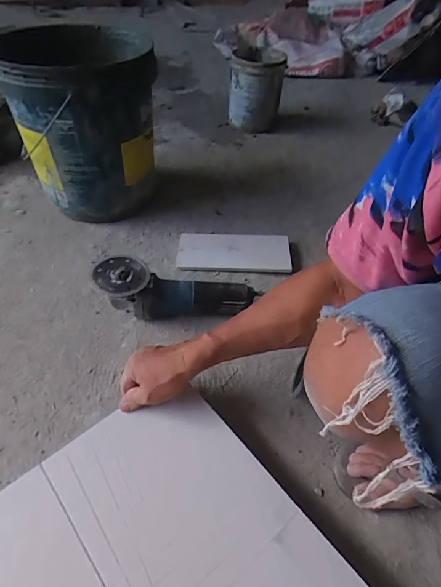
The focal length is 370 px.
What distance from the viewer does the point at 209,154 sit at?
108.1 cm

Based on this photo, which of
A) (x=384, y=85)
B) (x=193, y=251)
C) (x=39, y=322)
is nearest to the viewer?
(x=39, y=322)

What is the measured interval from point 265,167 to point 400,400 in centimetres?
94.1

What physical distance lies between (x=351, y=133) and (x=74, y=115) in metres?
0.910

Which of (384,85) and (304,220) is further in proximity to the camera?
(384,85)

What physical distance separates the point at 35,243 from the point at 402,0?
1.504 meters

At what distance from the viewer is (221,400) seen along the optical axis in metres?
0.589

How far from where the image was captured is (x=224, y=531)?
1.439ft

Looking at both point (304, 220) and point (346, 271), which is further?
point (304, 220)

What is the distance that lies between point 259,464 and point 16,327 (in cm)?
46.6

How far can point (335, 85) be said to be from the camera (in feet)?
4.720

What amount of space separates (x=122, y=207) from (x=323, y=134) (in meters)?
0.726

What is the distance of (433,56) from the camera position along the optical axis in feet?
4.502

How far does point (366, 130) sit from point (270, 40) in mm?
642

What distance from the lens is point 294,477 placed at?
517mm

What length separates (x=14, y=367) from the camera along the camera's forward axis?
59.9 centimetres

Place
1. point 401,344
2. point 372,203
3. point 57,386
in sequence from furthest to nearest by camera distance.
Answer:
1. point 57,386
2. point 372,203
3. point 401,344

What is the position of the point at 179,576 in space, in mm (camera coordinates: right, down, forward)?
(-45, 312, 408)

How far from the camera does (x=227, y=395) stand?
0.596 metres

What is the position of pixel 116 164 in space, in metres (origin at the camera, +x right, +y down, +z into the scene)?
(-0.214, -0.264, 0.759)

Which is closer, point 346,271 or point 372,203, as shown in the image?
point 372,203

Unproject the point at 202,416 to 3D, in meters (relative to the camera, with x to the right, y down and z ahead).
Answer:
(-0.026, 0.176, 0.530)

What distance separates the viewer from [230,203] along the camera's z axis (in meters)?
0.930
